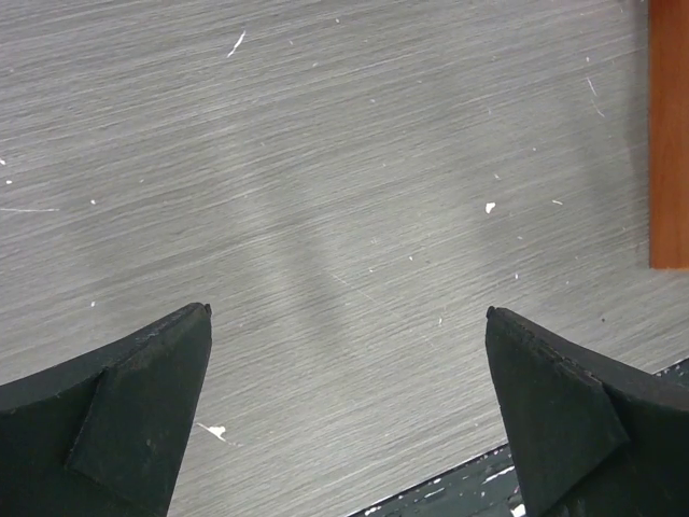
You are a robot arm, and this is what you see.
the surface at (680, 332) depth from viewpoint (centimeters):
42.0
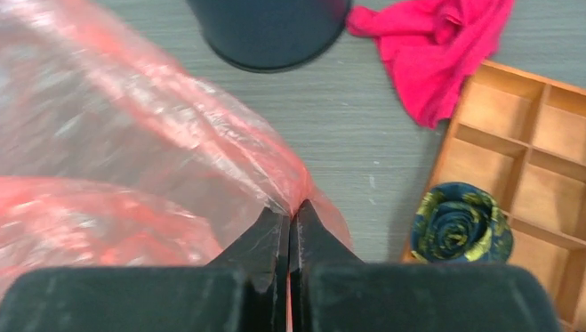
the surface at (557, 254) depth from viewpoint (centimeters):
43.5
